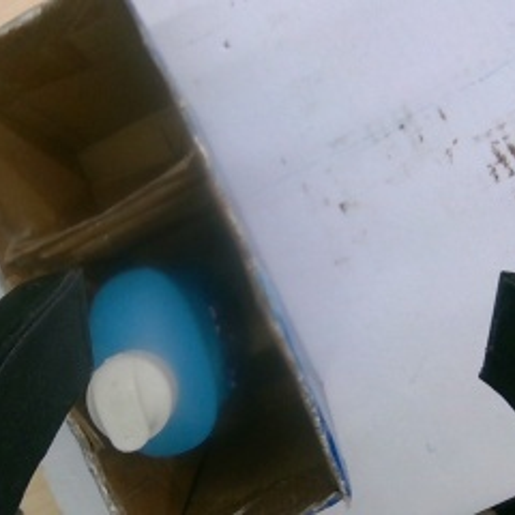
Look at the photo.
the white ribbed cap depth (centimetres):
16.9
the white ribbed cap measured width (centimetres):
3.0
